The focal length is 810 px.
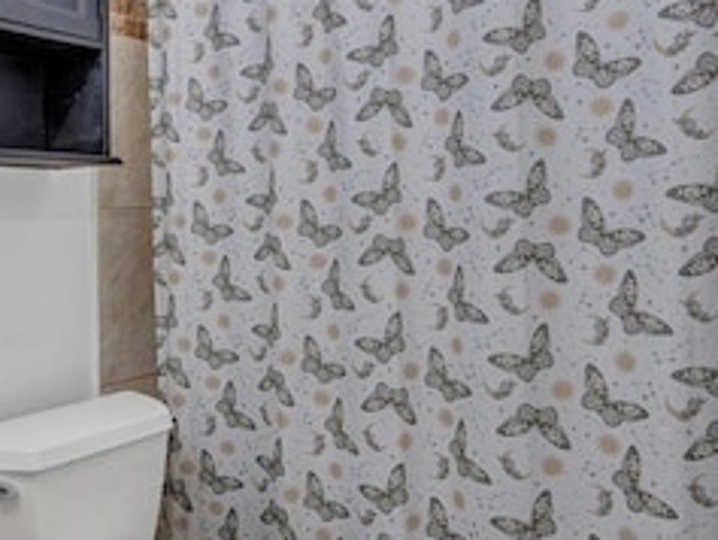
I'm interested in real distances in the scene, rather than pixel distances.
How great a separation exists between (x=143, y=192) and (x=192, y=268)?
27 centimetres

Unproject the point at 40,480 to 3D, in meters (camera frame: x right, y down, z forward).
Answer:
(-0.57, 0.38, 1.37)

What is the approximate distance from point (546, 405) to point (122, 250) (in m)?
0.99

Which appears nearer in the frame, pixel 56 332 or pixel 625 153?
pixel 625 153

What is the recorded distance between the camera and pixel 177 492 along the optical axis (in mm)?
1894

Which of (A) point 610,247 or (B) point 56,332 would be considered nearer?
(A) point 610,247

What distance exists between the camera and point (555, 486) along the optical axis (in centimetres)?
151

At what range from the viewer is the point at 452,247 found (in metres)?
1.55

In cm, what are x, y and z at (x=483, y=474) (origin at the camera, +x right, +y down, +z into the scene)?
(20, 36, 155)

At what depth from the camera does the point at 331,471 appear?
1698mm

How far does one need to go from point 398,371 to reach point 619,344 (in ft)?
1.26

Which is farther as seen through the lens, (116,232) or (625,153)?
(116,232)

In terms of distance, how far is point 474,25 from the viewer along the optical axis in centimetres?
152

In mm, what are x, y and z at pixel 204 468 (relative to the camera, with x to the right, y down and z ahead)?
(-363, 449, 1836)

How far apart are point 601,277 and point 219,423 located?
85 cm

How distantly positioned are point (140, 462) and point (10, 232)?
55 cm

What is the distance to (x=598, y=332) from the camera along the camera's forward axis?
4.79 ft

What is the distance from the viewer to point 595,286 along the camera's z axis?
4.78 feet

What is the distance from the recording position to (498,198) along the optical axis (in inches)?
59.5

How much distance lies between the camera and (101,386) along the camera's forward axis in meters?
1.85

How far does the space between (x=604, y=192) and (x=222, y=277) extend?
78cm
